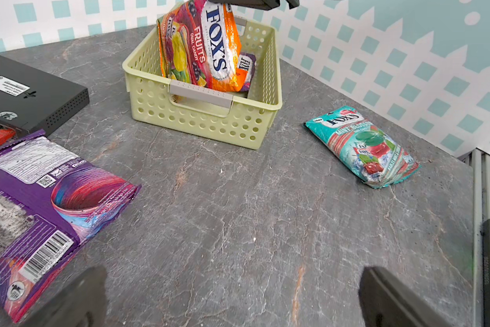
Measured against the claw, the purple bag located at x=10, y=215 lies left.
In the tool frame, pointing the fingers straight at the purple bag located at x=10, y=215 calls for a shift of 192 millimetres to the left and 74 millimetres down.
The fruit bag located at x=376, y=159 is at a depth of 397 millimetres.
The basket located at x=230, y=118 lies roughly 262 millimetres from the fingertips.
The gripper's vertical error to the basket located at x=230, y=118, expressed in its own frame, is 51 millimetres down.
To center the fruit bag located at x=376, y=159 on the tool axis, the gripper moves 221 millimetres to the right and 122 millimetres down.
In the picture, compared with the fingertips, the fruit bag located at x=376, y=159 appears higher.
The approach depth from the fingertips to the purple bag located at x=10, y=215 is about 113 millimetres.
